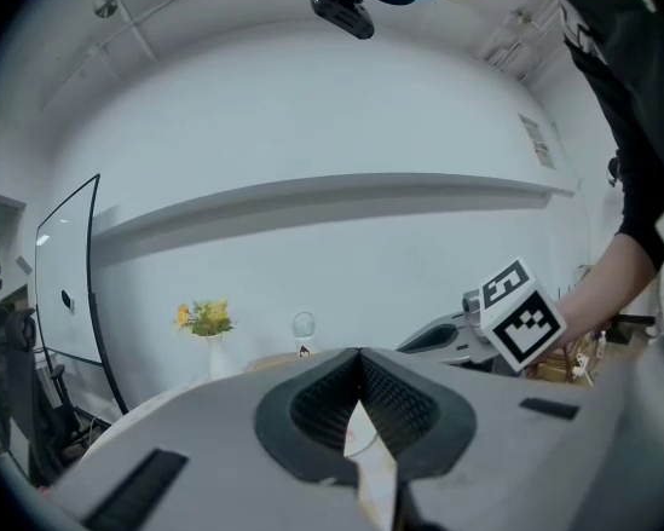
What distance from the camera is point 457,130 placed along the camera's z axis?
29.56 inches

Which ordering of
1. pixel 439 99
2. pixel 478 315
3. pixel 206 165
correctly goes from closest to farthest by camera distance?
pixel 478 315, pixel 206 165, pixel 439 99

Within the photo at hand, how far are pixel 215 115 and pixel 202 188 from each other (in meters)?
0.428

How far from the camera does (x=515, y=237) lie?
0.900 metres

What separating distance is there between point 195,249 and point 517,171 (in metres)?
2.009

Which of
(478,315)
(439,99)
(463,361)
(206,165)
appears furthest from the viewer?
(439,99)

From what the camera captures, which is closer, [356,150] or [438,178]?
[356,150]

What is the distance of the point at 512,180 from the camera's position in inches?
30.23

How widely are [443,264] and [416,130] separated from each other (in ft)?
2.416

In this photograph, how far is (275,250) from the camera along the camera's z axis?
2.785ft

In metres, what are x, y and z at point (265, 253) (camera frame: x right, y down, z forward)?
(-0.314, -0.055, 0.847)

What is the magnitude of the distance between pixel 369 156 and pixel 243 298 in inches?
34.40

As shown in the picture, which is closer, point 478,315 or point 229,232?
point 478,315

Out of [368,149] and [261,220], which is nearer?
[368,149]

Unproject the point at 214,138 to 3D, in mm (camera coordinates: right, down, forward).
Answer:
(-581, -593, 697)

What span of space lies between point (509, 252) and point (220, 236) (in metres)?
1.746

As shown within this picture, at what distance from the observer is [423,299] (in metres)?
0.865

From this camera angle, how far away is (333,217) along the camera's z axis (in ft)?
2.823

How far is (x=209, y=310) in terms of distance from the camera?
0.562 m

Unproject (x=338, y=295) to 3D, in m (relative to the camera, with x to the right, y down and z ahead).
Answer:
(0.027, 0.142, 0.852)

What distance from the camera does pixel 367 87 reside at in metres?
0.736

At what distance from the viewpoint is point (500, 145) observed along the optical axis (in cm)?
76.6

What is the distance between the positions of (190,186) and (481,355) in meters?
1.051
